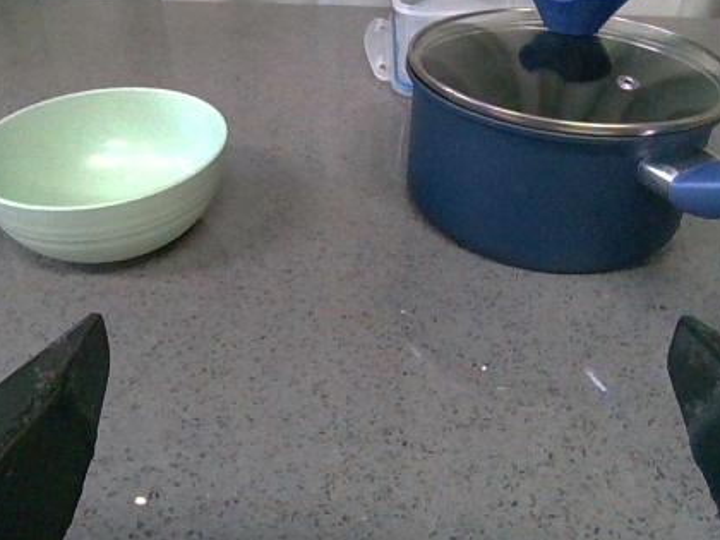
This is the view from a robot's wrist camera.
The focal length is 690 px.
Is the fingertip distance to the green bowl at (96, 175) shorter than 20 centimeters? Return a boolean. False
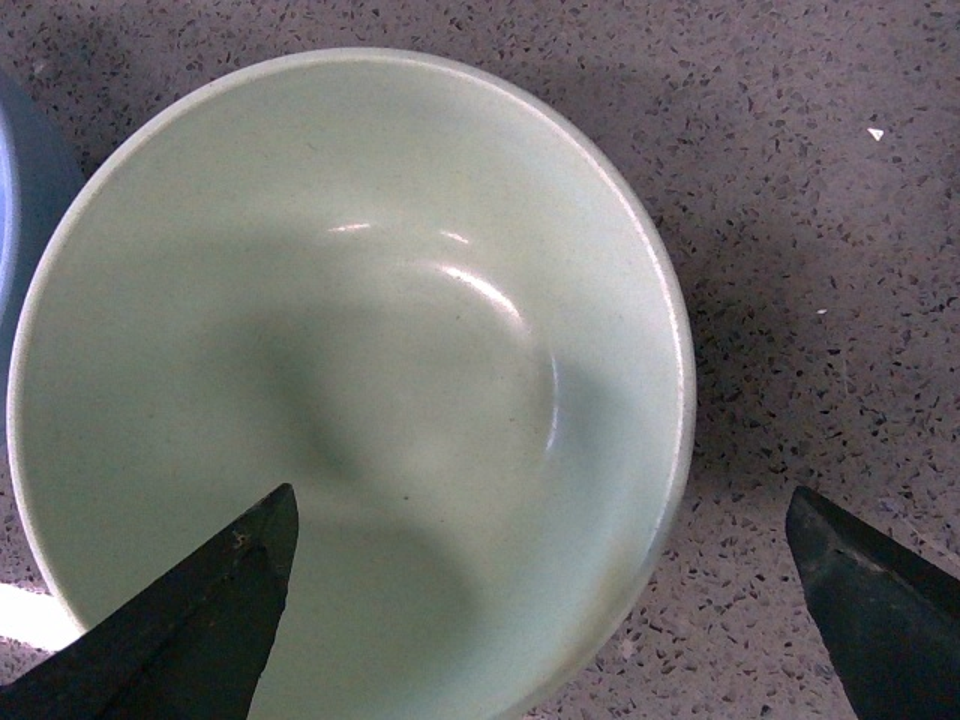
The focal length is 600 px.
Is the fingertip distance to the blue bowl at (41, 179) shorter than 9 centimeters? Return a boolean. False
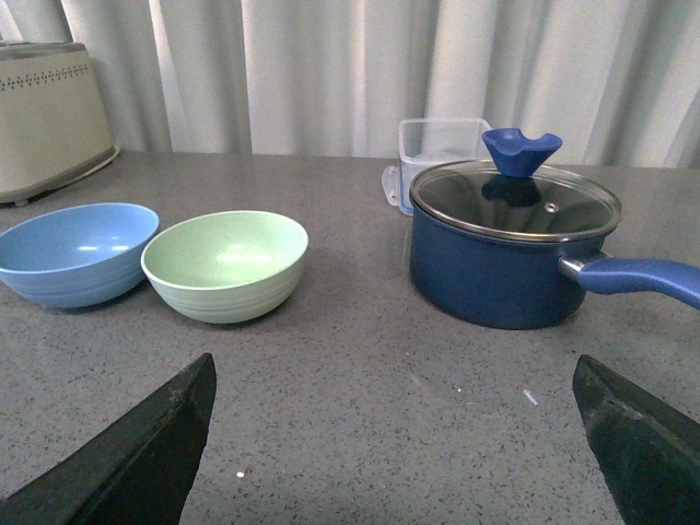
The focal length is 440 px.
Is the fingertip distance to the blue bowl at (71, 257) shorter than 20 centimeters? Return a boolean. False
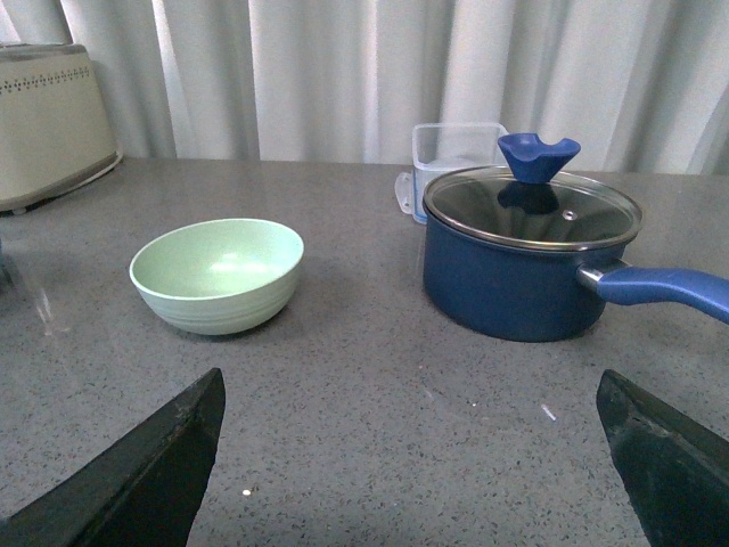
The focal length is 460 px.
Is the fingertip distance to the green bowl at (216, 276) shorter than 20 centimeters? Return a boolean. False
